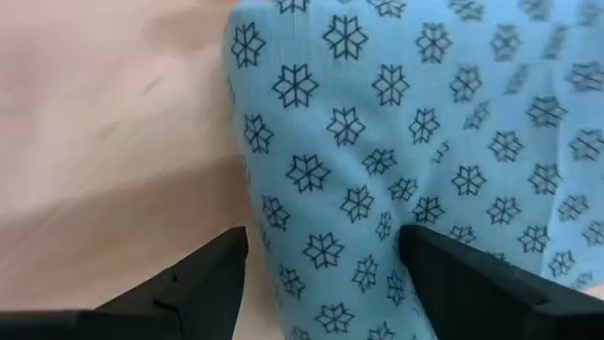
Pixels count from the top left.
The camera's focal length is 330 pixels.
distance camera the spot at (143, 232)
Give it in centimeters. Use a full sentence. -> The range from the camera to the spot at (143, 232) is 11.3 centimeters.
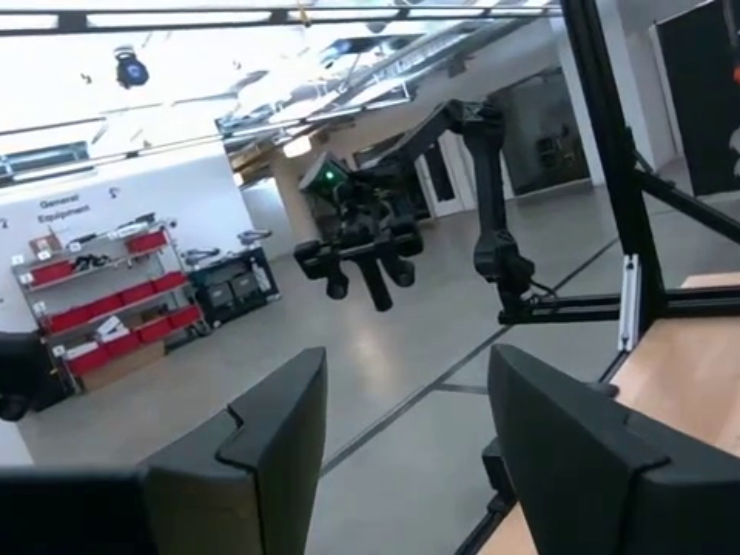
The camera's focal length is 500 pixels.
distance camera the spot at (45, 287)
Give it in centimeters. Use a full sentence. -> The range from the camera to the spot at (45, 287) is 454.8 centimeters.
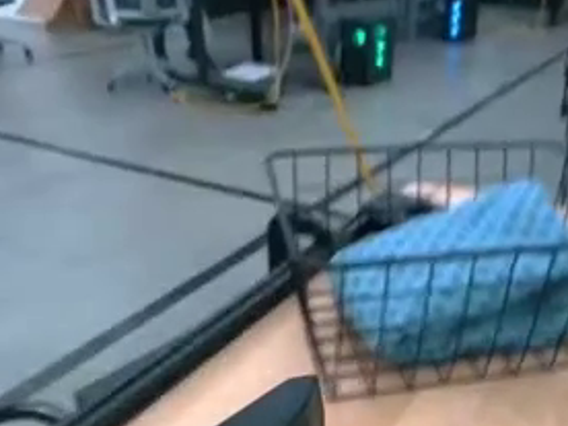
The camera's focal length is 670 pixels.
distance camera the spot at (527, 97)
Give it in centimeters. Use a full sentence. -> The range from the camera to the spot at (527, 97) is 497.2 centimeters.
